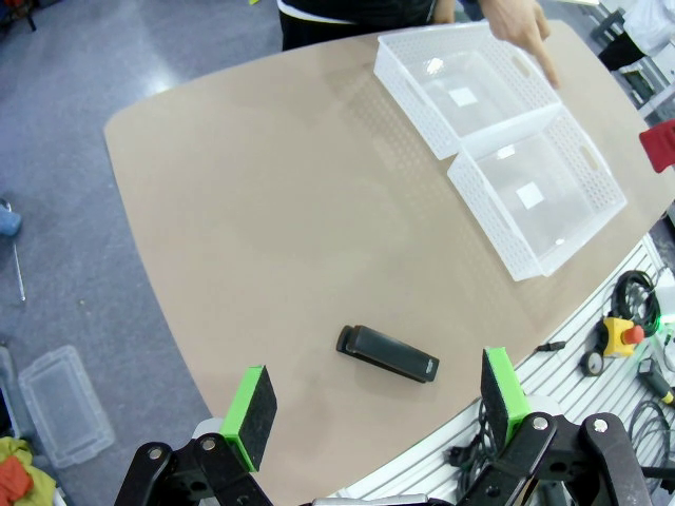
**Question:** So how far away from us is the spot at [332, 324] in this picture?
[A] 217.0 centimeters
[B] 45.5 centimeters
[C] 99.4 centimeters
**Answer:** B

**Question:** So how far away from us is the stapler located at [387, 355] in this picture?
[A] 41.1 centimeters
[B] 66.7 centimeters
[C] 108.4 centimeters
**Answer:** A

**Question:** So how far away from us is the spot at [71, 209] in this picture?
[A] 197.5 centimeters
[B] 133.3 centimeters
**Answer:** B

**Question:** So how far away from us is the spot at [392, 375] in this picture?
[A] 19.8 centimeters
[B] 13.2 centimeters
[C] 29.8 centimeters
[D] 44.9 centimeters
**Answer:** D

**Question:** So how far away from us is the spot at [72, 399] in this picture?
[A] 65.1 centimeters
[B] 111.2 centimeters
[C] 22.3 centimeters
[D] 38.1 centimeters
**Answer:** B

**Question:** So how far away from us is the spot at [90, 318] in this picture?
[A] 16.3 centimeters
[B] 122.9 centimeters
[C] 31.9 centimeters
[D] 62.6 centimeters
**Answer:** B

